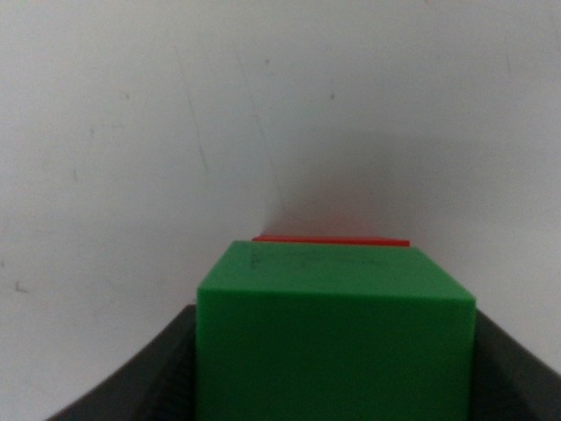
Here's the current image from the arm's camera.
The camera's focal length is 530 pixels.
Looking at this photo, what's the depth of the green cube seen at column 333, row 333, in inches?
3.9 in
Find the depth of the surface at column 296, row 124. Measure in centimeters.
20.5 cm
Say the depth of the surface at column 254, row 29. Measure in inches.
8.1 in
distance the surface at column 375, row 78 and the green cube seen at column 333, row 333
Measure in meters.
0.134 m
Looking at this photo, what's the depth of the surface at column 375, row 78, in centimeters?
20.7 cm
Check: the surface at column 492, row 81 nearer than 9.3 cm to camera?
No
